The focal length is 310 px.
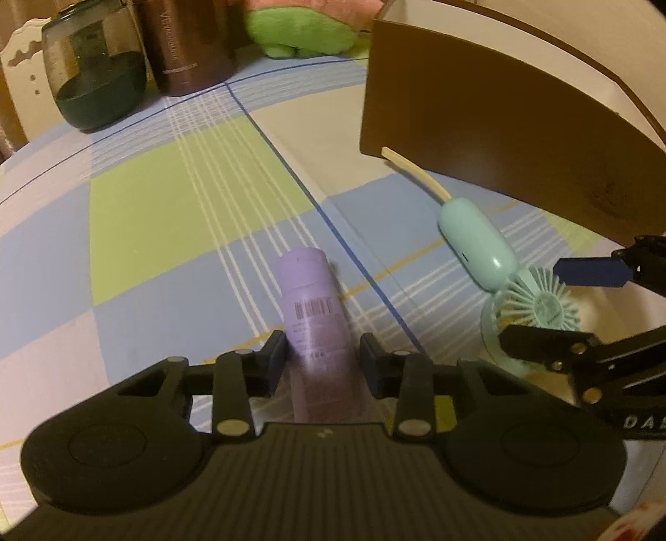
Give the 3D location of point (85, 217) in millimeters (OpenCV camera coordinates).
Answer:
(-205, -41, 208)

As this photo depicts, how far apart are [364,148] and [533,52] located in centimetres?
31.2

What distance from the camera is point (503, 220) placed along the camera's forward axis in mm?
219

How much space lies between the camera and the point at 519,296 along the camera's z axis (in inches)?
6.01

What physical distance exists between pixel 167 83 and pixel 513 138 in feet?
1.199

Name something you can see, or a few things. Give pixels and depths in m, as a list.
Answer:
- lilac cylindrical bottle (309, 308): 0.145 m
- open brown box (500, 116): 0.174 m

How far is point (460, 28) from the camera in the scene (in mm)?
288

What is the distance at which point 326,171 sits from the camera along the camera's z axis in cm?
23.8

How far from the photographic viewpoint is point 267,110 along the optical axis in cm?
28.4

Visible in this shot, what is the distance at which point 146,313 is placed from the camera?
0.560 ft

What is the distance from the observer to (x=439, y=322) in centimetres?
17.6

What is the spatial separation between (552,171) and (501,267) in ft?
0.353

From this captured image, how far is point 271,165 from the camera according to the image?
0.242 m

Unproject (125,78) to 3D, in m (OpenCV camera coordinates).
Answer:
(-0.228, -0.212, 0.253)

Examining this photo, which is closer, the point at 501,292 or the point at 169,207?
the point at 501,292

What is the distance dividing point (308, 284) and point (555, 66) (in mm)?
446

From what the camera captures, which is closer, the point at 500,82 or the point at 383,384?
the point at 383,384

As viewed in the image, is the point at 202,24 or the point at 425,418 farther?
the point at 202,24
